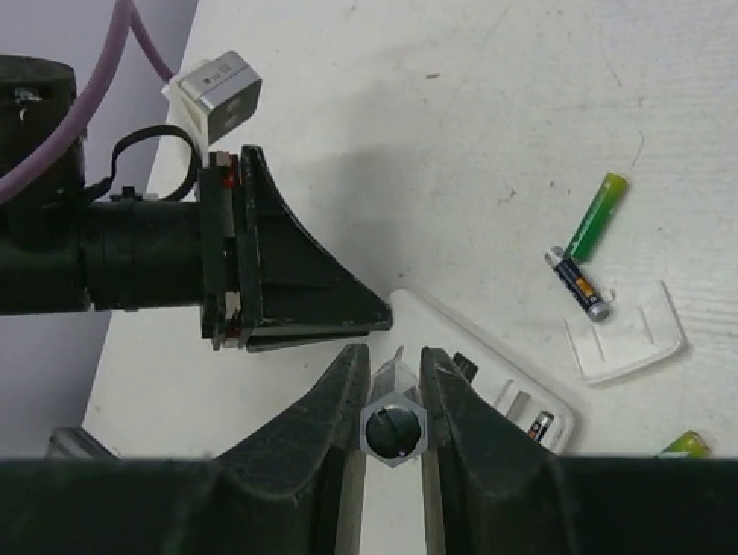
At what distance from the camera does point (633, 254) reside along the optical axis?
0.264 metres

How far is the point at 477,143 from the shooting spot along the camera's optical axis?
346 millimetres

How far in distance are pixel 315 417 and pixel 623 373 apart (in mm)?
194

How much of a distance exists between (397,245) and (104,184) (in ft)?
0.547

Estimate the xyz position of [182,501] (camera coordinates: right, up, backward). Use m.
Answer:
(-0.010, -0.012, -0.033)

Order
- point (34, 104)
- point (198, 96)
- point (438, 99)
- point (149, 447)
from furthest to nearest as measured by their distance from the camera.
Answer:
point (149, 447)
point (438, 99)
point (198, 96)
point (34, 104)

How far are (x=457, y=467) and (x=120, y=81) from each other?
727 millimetres

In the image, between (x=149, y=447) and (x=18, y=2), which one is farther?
(x=18, y=2)

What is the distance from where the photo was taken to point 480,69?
1.175 feet

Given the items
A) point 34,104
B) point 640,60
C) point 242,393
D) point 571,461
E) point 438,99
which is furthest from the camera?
point 242,393

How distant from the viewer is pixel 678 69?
0.882 feet

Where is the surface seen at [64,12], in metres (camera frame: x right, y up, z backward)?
(-0.323, 0.281, -0.653)

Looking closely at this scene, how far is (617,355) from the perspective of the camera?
25.7 centimetres

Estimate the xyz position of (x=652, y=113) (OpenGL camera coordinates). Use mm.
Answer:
(133, 77, -273)

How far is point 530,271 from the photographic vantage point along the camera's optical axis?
30.1 cm

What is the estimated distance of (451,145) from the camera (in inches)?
14.18

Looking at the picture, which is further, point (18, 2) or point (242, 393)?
point (18, 2)

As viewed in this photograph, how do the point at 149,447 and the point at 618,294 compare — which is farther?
the point at 149,447

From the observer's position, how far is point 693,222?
0.248 m

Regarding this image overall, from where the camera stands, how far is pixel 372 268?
1.263 ft

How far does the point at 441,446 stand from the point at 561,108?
26.6 cm

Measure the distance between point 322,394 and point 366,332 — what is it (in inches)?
9.55

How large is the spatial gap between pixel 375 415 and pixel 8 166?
233mm
